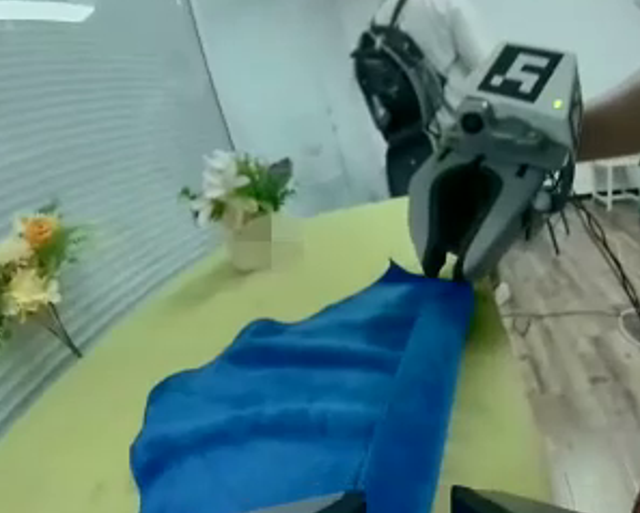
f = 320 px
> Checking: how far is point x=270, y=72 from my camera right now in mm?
1319 mm.
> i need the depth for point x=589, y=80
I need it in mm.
2140 mm.
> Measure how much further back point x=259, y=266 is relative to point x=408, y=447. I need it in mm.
414 mm.
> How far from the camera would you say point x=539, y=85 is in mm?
189 mm.
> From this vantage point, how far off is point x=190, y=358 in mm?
321 mm.
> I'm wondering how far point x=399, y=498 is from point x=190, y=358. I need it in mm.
272 mm.
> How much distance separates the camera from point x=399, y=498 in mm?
103 mm.
